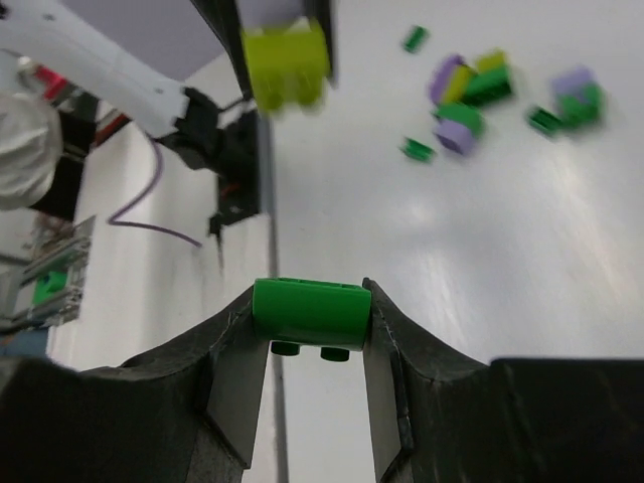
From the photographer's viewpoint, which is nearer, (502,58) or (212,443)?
(212,443)

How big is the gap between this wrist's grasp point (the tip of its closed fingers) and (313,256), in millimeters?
350

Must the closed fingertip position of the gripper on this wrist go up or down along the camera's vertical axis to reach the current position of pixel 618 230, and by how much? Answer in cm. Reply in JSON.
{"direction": "up", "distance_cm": 2.5}

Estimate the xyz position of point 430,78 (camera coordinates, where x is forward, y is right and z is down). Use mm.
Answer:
(483, 123, -197)

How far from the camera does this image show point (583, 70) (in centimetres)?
35.1

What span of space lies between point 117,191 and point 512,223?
82.6cm

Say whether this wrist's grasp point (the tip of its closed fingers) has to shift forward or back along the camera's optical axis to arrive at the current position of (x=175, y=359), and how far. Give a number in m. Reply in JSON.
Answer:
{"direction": "back", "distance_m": 0.074}

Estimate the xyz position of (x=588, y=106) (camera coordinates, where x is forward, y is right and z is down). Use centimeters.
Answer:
(34.2, 22.6, -11.7)

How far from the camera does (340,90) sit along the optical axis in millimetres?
567

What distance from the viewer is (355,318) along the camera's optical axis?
4.23 inches

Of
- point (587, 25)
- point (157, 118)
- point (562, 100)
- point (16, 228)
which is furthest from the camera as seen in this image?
point (16, 228)

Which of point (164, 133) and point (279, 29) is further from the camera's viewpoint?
point (164, 133)

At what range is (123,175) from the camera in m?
0.882

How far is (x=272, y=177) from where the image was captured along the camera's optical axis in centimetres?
59.2

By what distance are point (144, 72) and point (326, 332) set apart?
46.5cm

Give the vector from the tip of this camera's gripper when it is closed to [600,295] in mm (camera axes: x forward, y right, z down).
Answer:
(168, 225, 27)

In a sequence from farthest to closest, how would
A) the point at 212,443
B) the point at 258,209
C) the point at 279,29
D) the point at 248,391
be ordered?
the point at 258,209 > the point at 279,29 > the point at 248,391 > the point at 212,443

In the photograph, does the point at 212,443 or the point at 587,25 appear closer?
the point at 212,443

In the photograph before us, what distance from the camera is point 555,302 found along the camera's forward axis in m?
0.334

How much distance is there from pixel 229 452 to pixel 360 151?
0.456m

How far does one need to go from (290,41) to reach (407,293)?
306 mm

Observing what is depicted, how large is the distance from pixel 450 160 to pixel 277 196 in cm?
25.2

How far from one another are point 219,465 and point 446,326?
1.079 feet

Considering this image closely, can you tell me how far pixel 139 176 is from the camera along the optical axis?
83.8 cm

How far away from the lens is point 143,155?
857mm

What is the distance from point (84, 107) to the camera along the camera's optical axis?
112.6 cm

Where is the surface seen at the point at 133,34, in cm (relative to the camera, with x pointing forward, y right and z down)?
(73.2, -36.8, -38.3)
